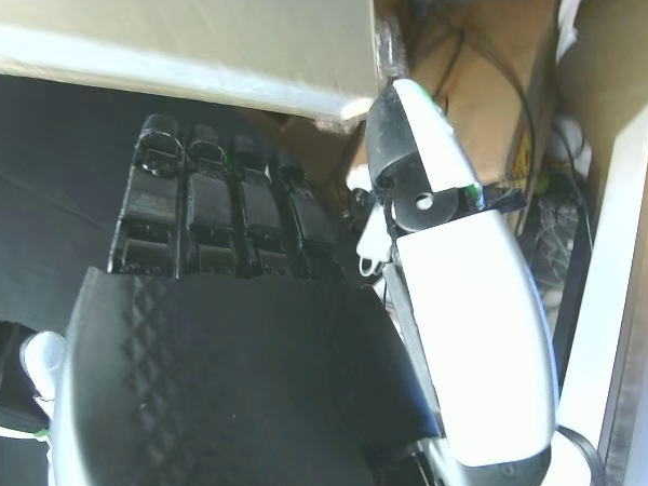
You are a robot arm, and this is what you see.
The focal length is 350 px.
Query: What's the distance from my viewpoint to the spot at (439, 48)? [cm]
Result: approximately 66.5 cm
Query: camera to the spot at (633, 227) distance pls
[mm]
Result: approximately 471 mm
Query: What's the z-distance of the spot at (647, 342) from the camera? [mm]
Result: approximately 399 mm
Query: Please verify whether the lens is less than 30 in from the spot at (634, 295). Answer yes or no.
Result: yes
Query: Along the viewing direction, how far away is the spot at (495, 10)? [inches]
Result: approximately 24.3 in
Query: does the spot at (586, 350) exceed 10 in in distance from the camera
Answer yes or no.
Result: yes
